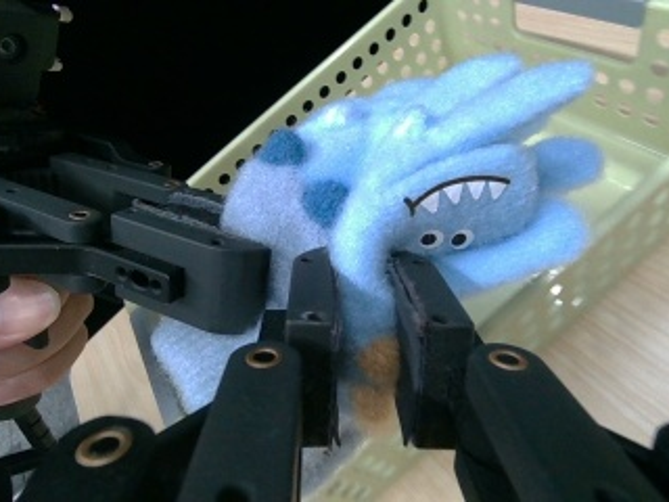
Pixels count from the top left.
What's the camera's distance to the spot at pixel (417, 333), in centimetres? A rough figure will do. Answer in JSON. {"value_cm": 7}
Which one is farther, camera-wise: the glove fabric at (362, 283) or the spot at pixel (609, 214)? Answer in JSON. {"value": "spot at pixel (609, 214)"}
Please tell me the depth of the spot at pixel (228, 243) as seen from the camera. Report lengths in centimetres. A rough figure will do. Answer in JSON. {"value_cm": 11}
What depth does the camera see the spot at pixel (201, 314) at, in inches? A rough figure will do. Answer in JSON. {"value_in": 4}
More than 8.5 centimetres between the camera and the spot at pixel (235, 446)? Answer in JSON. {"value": false}
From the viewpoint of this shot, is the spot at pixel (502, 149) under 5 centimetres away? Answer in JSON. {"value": false}
